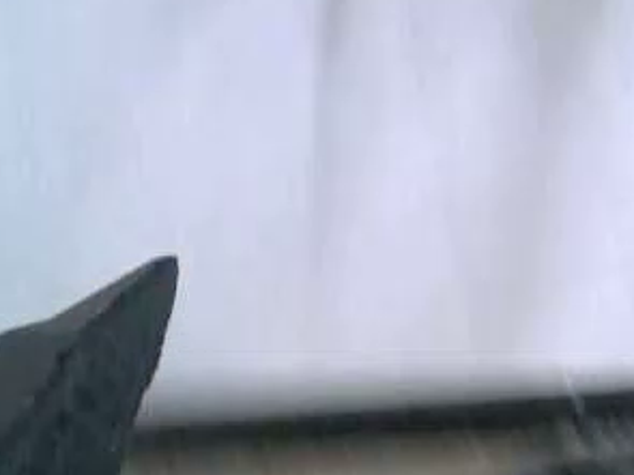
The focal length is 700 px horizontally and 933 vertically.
nearest pick (the point at 153,224, the point at 630,377): the point at 153,224
farther from viewpoint the point at 437,383 vs the point at 84,127: the point at 437,383
the point at 420,267 to the point at 394,183 straight line: 6.9 cm
more distant: the point at 87,80 or the point at 420,267: the point at 420,267
